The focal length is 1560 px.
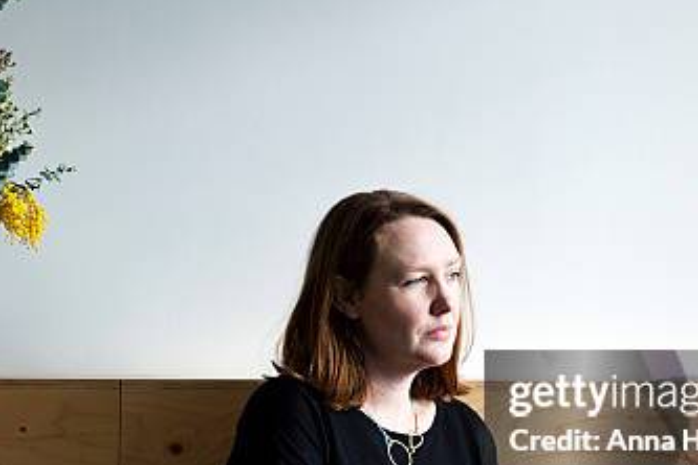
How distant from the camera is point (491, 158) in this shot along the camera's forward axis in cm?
268

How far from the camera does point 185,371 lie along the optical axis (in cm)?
267

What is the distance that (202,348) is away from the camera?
2667 millimetres

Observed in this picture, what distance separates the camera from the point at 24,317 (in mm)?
2669

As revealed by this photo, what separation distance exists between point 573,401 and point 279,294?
54cm

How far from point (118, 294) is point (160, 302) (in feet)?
0.24

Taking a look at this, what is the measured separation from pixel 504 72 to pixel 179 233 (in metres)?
0.62

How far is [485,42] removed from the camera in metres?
2.70

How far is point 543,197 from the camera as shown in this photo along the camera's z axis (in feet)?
8.78

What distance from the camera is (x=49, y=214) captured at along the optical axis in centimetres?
268

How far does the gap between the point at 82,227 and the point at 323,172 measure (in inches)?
16.7

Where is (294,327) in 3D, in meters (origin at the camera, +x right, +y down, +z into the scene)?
(-0.07, 0.13, 2.15)

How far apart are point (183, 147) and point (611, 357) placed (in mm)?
811

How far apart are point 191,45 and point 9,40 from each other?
31cm

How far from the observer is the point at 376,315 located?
2.11 metres

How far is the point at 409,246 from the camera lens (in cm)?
211

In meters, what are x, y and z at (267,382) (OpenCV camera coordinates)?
(-0.11, 0.20, 2.11)

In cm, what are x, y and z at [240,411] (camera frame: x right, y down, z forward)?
(-17, 28, 240)
